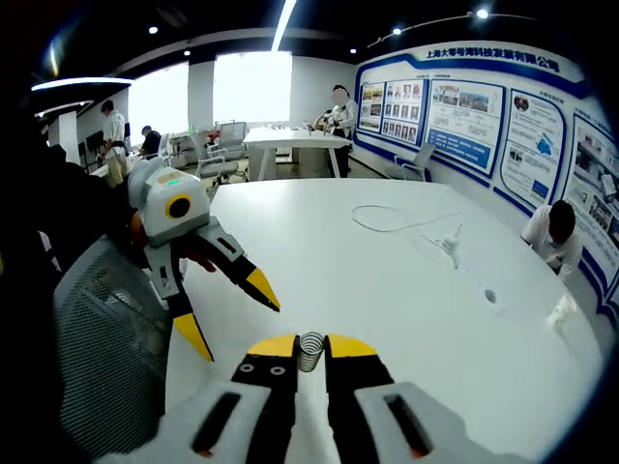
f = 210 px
[request] Which is the closer of the two, the surface at column 324, row 93 or the surface at column 421, row 326?
[reply] the surface at column 421, row 326
[request] Report the depth value at the surface at column 402, row 358. Report lengths in m.
[reply] 0.22 m
[request] quick q: the surface at column 207, row 123 under 7 m from the cam?
[reply] yes
[request] Report the depth value at the surface at column 239, row 178. Report lengths in m.
[reply] 3.02 m
[request] ok so the surface at column 272, row 155 and the surface at column 227, row 90, which one is further away from the camera in this shot
[reply] the surface at column 227, row 90
